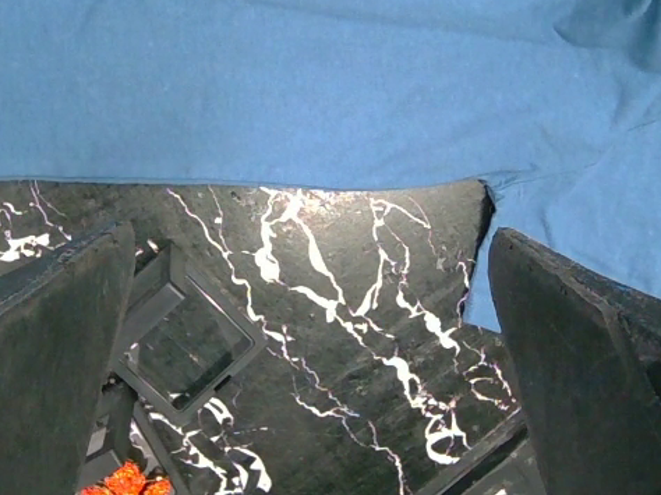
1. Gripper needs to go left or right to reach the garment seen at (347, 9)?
right
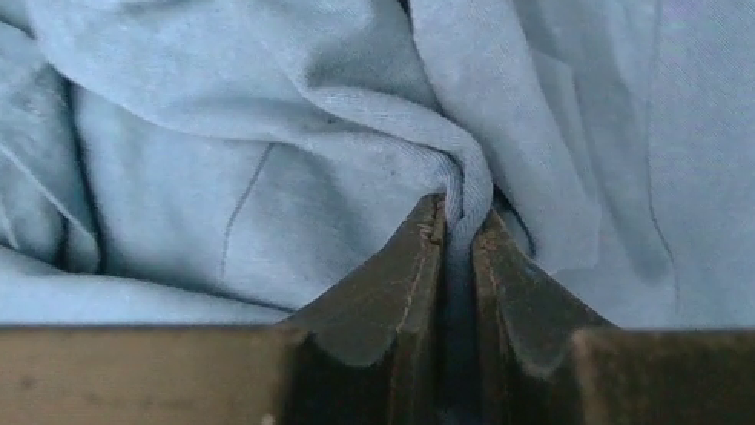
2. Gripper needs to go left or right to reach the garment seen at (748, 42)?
right
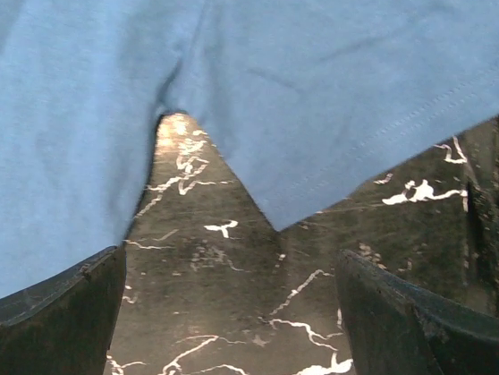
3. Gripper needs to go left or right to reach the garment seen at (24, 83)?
left
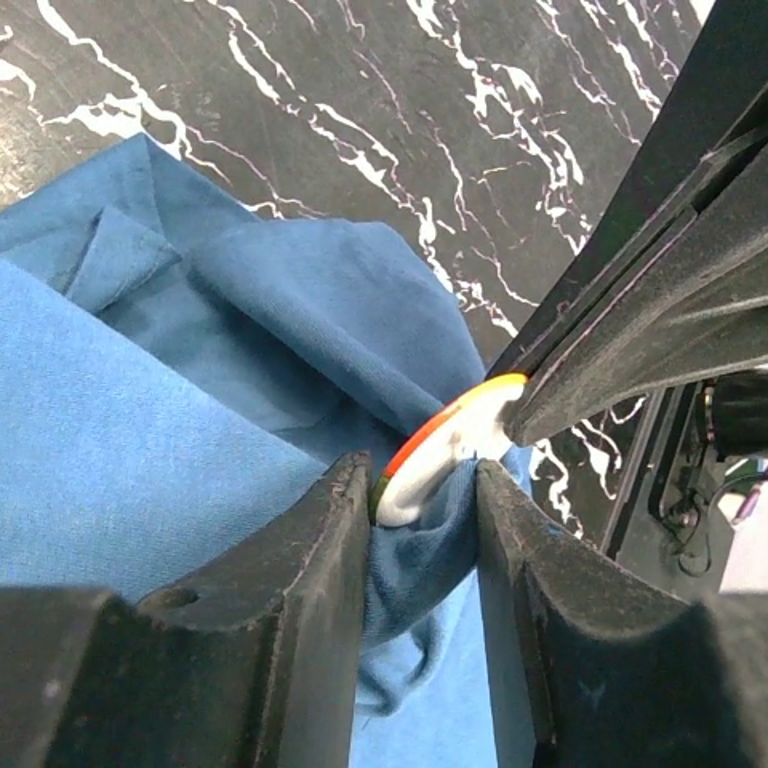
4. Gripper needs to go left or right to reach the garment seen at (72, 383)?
left
